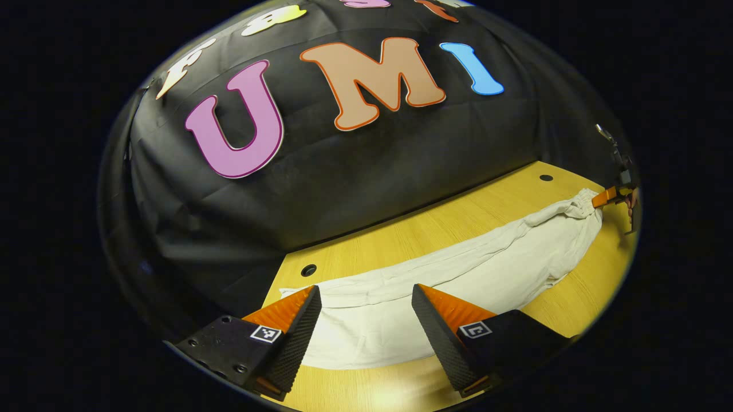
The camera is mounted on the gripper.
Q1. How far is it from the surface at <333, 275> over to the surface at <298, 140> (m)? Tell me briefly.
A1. Just about 0.388m.

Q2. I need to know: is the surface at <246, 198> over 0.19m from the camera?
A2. Yep

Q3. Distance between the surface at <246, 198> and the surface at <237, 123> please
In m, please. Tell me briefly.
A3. Estimated: 0.235m.

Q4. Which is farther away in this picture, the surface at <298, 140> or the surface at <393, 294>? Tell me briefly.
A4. The surface at <298, 140> is the more distant one.

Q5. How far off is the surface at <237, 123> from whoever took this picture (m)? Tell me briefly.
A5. Estimated at 0.322m.

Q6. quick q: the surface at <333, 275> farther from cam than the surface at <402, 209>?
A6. Nope

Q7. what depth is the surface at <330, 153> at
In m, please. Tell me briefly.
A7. 0.422m.

